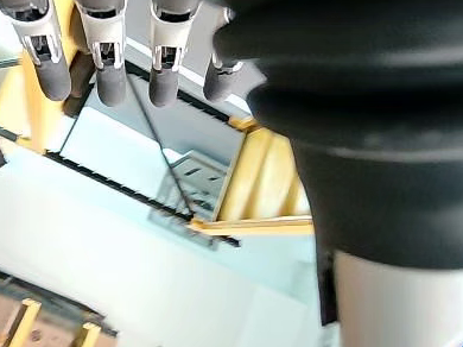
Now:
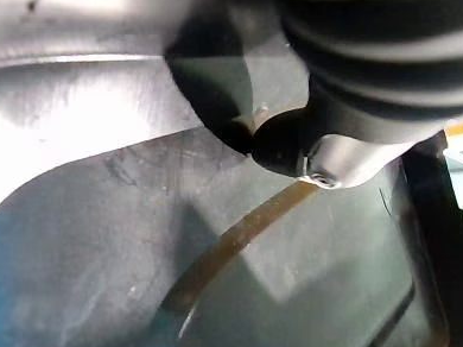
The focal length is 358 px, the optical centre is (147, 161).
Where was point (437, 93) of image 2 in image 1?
moved
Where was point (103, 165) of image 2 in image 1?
out of view
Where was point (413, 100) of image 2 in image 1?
moved
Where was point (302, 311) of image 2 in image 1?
out of view
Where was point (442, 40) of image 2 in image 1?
moved
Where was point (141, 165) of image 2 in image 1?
out of view
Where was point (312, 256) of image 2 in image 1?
out of view
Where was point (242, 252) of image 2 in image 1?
out of view
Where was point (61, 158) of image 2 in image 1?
out of view
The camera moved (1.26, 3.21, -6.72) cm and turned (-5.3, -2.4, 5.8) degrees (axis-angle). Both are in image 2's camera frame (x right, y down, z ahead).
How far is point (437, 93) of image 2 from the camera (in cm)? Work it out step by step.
Match in image 1: it moved, so can't triangulate
Depth ≈ 6.5 cm
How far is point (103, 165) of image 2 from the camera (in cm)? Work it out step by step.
Match in image 1: out of view, so can't triangulate
Depth ≈ 8.8 cm
